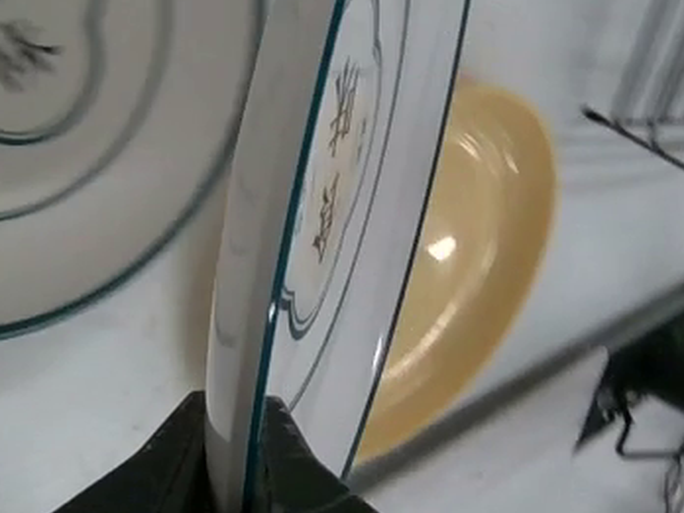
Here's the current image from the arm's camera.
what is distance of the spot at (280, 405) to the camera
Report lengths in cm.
13.0 cm

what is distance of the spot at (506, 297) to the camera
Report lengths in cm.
44.2 cm

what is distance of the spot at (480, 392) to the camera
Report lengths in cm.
55.6 cm

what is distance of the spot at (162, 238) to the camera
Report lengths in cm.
28.7 cm

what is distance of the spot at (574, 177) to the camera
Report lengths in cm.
51.5 cm

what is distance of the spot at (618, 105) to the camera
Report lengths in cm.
51.5 cm

